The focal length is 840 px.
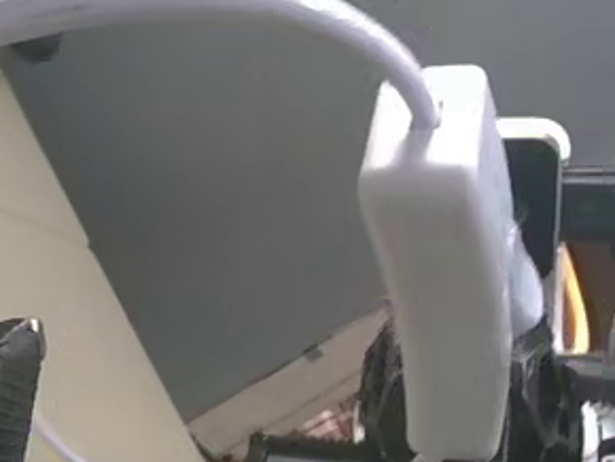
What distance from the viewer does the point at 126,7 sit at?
83mm

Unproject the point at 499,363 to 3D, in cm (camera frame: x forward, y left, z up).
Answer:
(10.8, -2.5, -1.7)

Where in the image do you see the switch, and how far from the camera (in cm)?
(444, 276), 9.7 cm

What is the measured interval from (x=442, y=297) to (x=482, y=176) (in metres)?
0.016

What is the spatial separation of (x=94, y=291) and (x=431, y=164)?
0.563m

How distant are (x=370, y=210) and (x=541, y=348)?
9.7 centimetres

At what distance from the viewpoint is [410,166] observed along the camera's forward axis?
0.291 feet

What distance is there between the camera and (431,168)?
8.8cm

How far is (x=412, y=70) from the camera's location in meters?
0.086

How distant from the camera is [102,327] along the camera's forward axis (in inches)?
23.17

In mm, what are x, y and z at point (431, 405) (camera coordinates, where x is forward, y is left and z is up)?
(114, -17, -24)

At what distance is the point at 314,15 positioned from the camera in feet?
0.267

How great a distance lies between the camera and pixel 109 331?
599mm

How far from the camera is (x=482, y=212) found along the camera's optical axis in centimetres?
9.1
